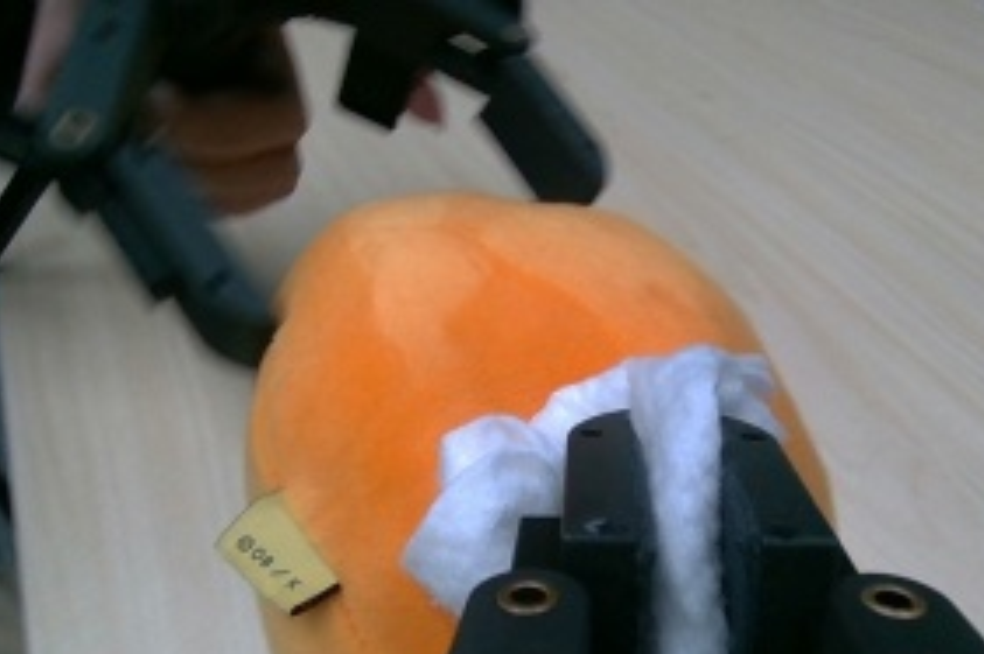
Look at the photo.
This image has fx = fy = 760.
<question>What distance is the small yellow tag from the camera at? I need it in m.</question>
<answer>~0.113 meters</answer>
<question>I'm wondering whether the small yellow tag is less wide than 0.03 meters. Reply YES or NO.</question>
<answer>YES</answer>
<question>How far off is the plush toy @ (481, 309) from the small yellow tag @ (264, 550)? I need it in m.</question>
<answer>~0.050 meters</answer>
